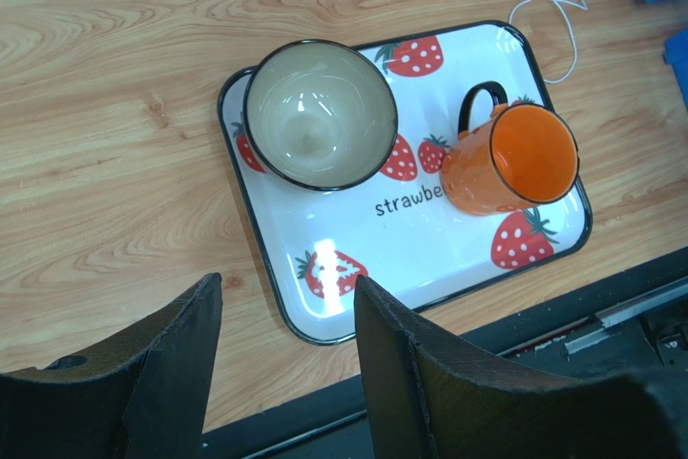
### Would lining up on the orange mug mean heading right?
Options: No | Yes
Yes

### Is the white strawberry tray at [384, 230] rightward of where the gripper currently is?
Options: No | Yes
Yes

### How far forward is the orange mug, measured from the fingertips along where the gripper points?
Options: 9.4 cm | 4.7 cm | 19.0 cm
19.0 cm

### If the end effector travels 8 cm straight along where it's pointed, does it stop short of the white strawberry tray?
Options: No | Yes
Yes

